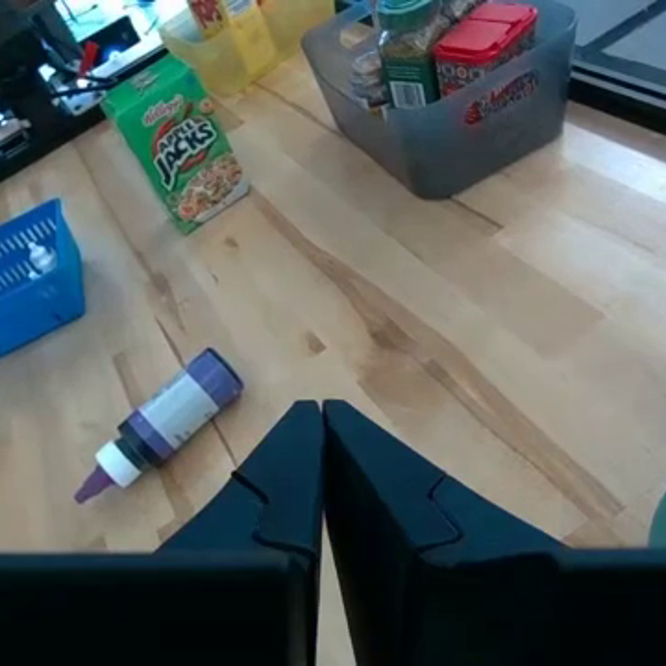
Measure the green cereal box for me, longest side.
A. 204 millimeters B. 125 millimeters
B

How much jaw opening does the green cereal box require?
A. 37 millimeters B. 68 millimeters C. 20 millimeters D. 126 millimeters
B

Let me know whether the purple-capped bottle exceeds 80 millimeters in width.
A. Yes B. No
B

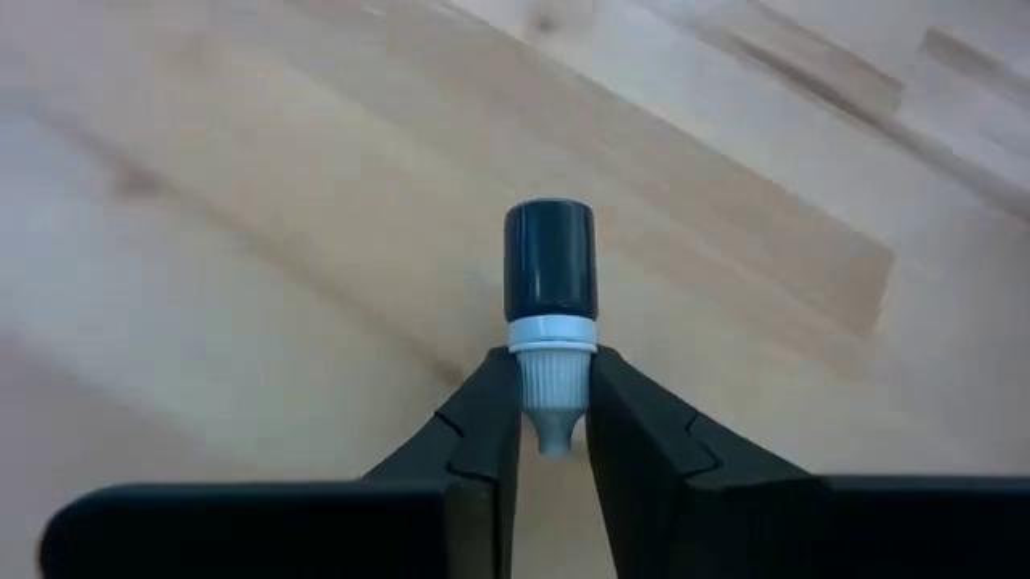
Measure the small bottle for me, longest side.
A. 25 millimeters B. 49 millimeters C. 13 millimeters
B

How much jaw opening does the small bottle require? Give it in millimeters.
16 millimeters.

